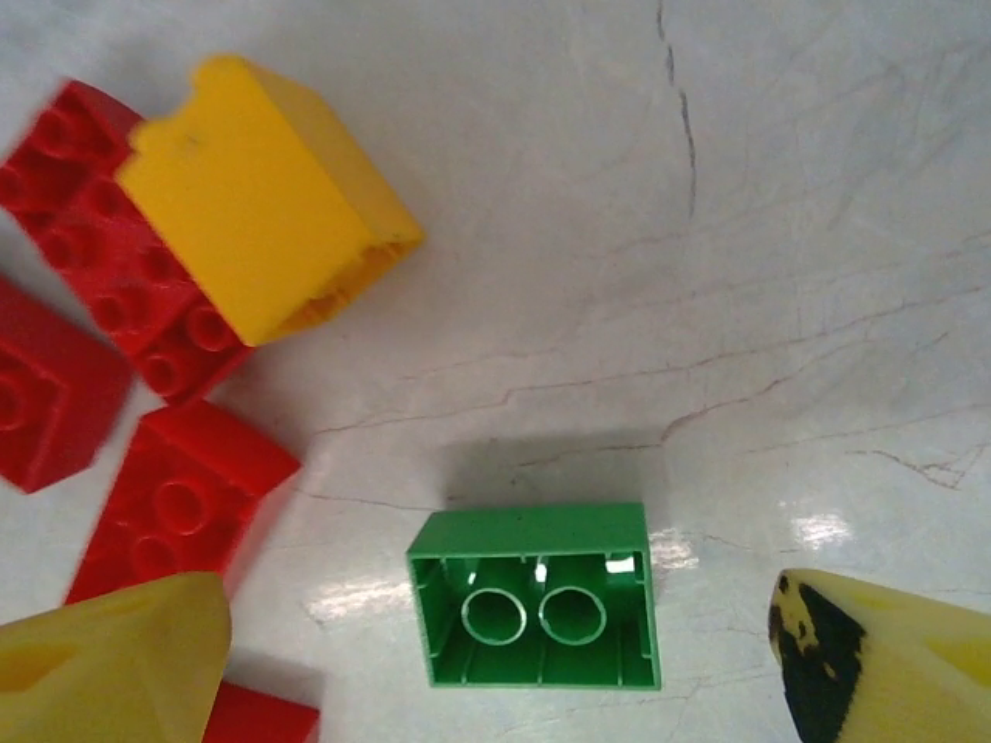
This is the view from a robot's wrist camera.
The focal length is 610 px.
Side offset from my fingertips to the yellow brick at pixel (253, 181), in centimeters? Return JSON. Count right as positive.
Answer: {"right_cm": -4.1}
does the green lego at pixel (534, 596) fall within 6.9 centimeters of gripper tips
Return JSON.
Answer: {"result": true}
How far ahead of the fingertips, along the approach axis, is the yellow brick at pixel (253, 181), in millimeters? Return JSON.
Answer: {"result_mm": 38}
